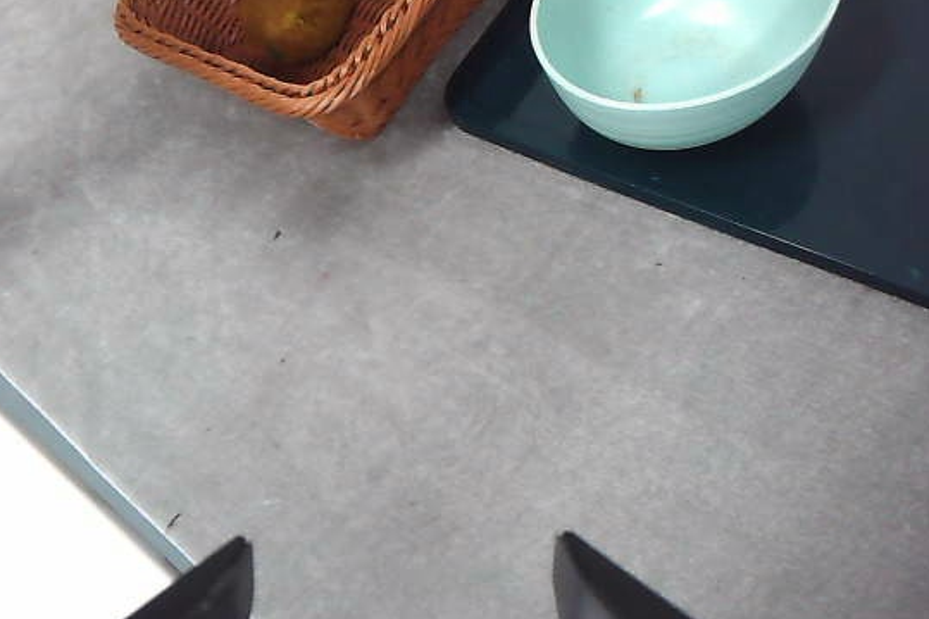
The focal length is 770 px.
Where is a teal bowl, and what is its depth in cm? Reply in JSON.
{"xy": [671, 56], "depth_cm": 36.9}
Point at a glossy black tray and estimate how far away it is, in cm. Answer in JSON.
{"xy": [828, 181], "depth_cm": 32.0}
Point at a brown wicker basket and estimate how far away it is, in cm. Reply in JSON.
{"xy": [176, 14], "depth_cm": 46.8}
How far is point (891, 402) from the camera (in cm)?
28.2
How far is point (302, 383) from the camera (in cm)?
37.2
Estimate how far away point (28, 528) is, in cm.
39.2
